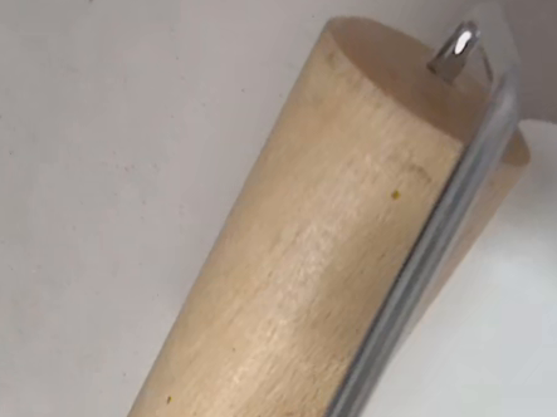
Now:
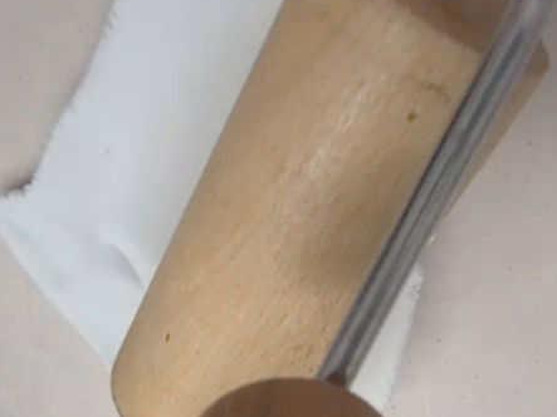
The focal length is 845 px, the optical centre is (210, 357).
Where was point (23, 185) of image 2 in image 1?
out of view
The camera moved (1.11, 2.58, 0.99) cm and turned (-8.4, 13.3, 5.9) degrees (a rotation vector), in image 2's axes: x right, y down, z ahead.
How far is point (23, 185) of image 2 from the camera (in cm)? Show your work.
Same point in image 1: out of view, so can't triangulate
Depth ~ 21.3 cm
